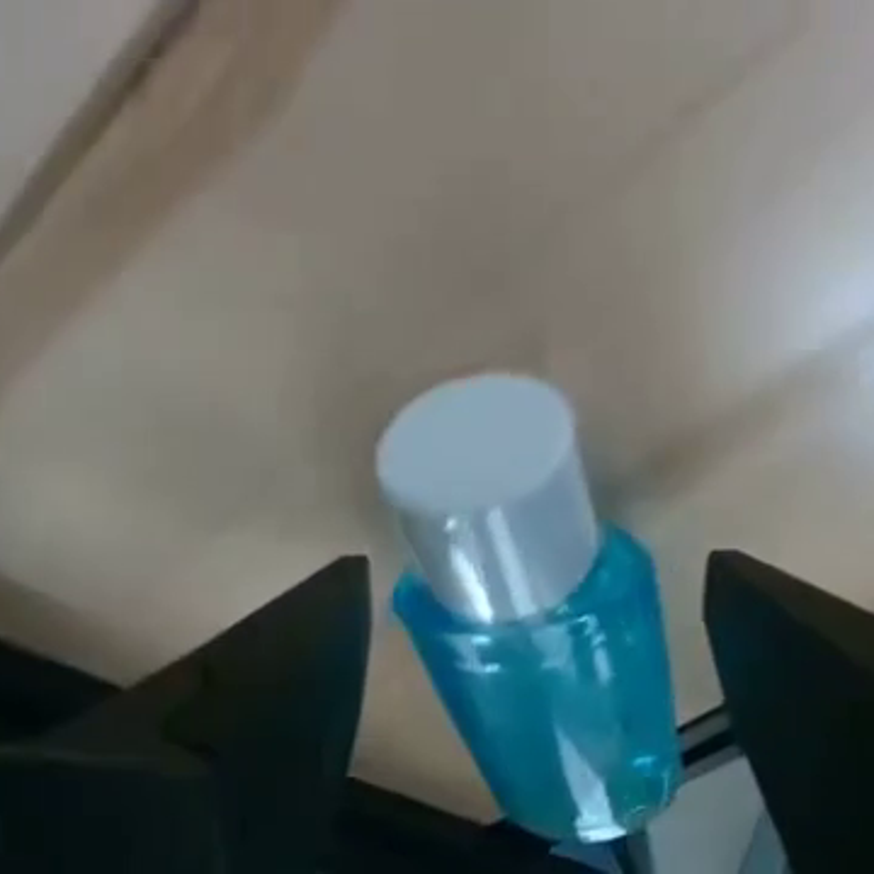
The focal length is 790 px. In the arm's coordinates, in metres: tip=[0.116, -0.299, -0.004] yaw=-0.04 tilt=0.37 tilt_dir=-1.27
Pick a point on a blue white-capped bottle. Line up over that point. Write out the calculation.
Blue white-capped bottle: at (523, 600)
Where the gripper would land: (548, 581)
Error right in the image ≈ -0.007 m
Error up in the image ≈ 0.014 m, ignoring height (the point only appears below the landing spot because of the viewpoint)
Image right, in the arm's axes = (cos(yaw), sin(yaw)) = (cos(-0.04), sin(-0.04)) = (0.999, -0.040)
Image up, in the arm's axes = (-sin(yaw), cos(yaw)) = (0.040, 0.999)
Move = error right × image right + error up × image up = -0.007 × (0.999, -0.040) + 0.014 × (0.040, 0.999) = (-0.006, 0.014) m
New position = tip + move = (0.116, -0.299) + (-0.006, 0.014) = (0.110, -0.285) m
Distance to move = √((-0.006)² + 0.014²) = 0.015 m
Lined up already (within 0.02 m)? 0.015 < 0.02, so yes
